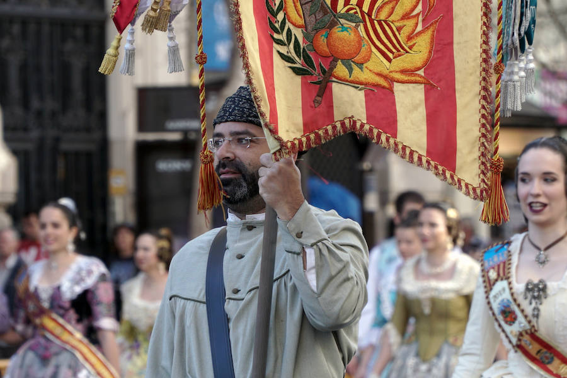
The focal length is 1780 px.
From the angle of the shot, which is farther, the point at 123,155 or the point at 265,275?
the point at 123,155

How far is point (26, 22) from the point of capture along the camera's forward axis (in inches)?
1021

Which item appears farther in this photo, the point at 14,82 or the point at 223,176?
the point at 14,82

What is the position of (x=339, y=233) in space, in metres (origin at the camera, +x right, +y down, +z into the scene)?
(0.18, 0.15, 5.86)

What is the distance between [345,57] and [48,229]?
755 cm

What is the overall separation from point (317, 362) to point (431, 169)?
2.36ft

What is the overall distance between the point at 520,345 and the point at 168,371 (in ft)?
7.35

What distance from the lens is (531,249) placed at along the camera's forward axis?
26.9 ft

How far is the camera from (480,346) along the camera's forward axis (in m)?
8.20

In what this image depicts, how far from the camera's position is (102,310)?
1226 centimetres

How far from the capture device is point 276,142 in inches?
209

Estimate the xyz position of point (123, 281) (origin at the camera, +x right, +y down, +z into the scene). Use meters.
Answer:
(-1.63, 0.95, 18.14)

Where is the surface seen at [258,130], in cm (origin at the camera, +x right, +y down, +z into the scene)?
(-9, -20, 614)

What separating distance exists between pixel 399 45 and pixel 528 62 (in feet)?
1.69

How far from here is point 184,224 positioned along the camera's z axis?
2678cm

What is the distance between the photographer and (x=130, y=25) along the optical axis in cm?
607

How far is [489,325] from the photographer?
27.1 feet

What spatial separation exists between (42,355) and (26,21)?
14.2 meters

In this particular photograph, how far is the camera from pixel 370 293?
16312mm

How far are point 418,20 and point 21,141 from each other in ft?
66.6
